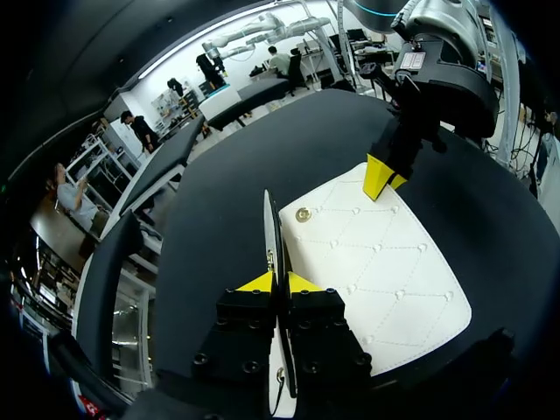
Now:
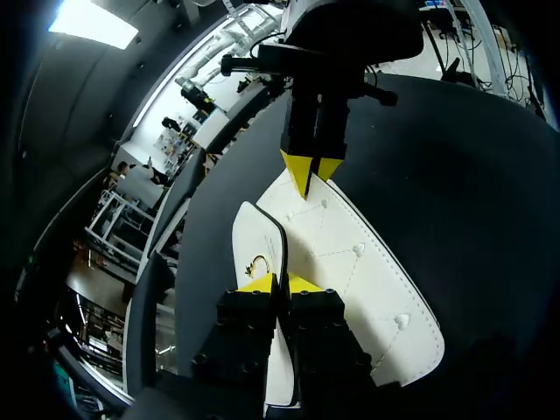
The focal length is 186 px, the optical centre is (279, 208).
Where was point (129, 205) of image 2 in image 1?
[110, 155]
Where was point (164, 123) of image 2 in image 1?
[169, 84]
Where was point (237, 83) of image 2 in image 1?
[253, 67]
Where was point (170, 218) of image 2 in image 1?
[154, 180]
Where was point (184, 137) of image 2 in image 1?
[183, 103]
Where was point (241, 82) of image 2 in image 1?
[256, 67]
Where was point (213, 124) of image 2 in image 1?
[223, 99]
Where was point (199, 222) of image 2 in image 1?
[200, 194]
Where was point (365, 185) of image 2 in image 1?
hidden
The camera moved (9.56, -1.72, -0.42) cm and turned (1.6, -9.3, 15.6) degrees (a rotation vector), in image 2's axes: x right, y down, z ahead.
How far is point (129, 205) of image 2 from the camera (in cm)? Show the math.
Same point in image 1: (110, 155)
Lens distortion: too large to triangulate
Depth ~ 307.2 cm
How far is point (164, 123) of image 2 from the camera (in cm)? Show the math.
Same point in image 1: (169, 84)
Lens distortion: too large to triangulate
Depth ~ 380.2 cm
